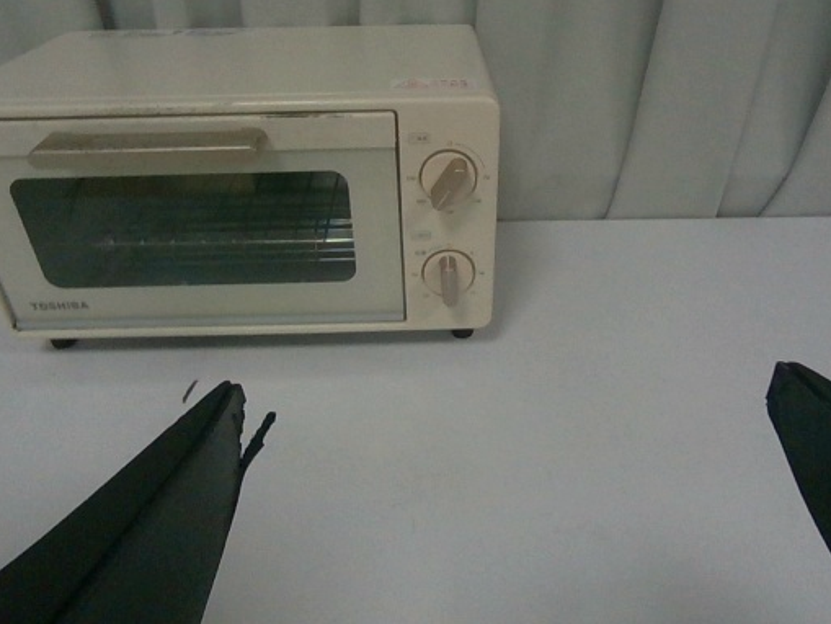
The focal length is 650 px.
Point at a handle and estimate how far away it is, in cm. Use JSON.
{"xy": [62, 149], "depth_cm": 36.3}
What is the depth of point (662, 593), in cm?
33.4
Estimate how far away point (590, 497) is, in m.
0.384
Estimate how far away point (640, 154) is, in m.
0.576
